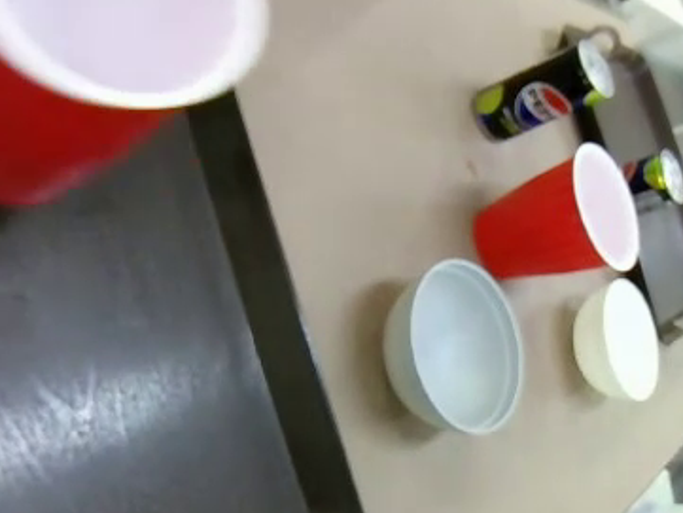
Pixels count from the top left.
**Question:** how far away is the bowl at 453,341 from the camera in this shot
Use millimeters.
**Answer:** 473 mm

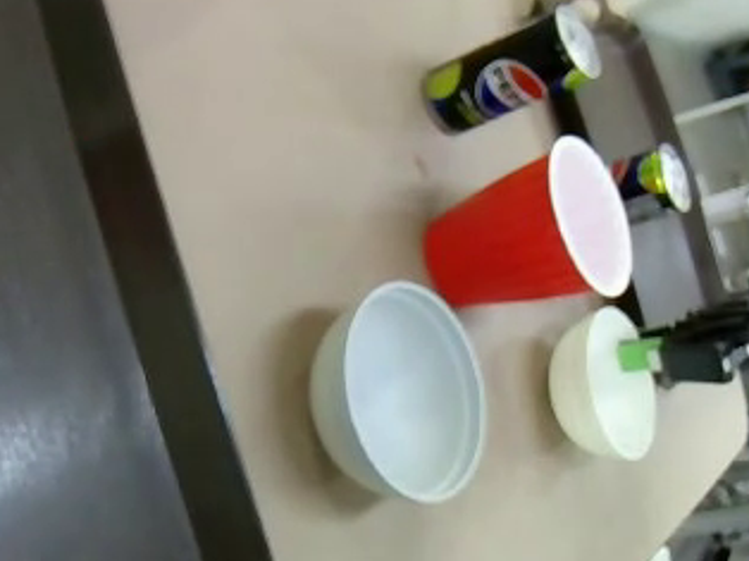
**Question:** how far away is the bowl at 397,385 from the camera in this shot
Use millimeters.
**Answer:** 474 mm

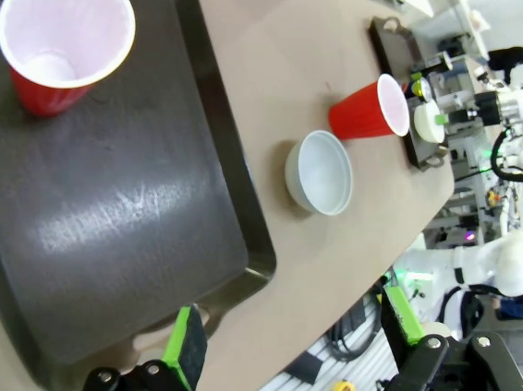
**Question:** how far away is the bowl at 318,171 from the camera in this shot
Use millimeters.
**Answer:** 474 mm

